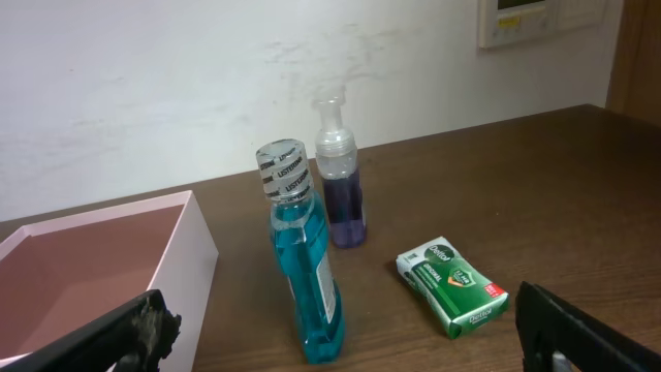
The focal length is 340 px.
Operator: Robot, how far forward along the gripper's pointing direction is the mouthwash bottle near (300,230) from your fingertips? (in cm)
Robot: 10.9
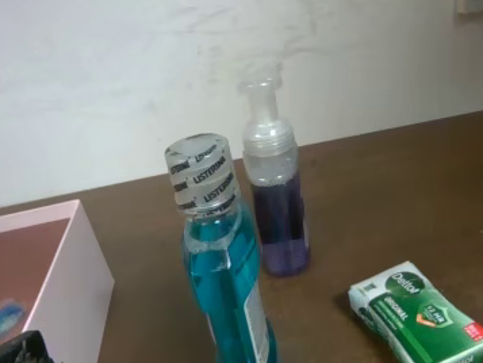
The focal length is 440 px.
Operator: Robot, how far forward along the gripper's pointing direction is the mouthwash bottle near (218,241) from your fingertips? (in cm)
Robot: 11.2
